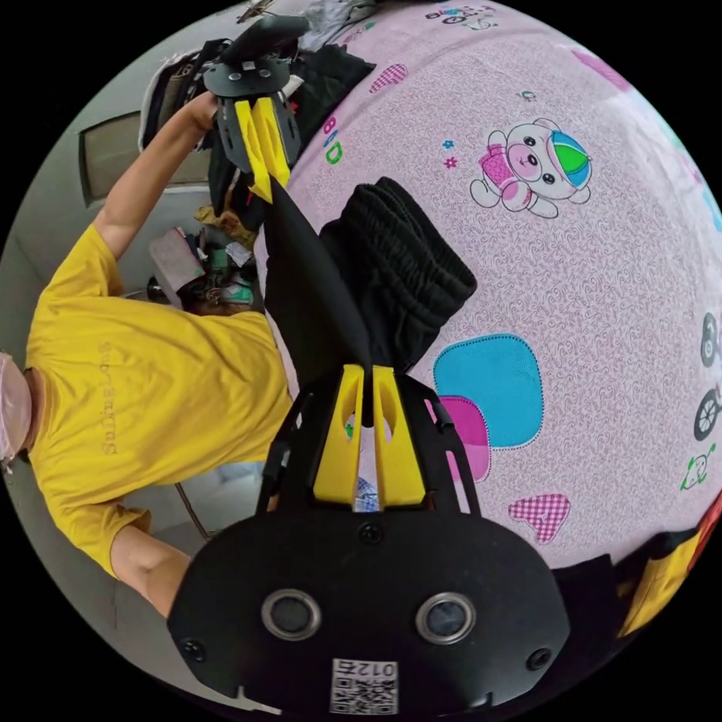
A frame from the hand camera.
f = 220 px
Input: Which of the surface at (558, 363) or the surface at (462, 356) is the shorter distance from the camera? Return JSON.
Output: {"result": "surface at (558, 363)"}
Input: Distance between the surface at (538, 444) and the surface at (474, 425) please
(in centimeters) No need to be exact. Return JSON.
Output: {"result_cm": 8}
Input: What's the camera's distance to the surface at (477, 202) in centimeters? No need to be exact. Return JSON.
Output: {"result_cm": 18}
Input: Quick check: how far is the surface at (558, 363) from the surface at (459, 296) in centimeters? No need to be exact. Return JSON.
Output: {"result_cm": 12}
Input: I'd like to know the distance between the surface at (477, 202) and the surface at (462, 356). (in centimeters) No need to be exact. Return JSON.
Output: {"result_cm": 18}
